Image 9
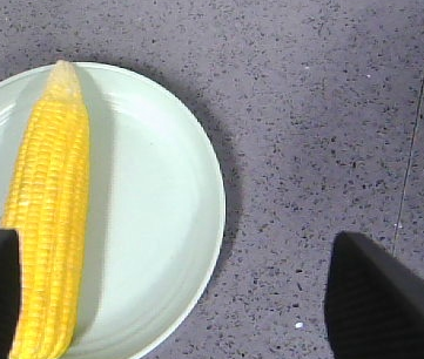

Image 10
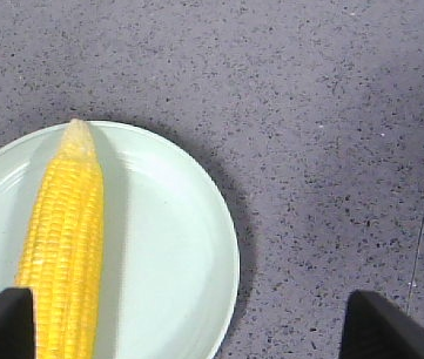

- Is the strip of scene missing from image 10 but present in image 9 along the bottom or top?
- bottom
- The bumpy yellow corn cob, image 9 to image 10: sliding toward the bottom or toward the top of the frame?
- toward the bottom
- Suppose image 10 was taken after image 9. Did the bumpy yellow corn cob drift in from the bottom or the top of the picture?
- the top
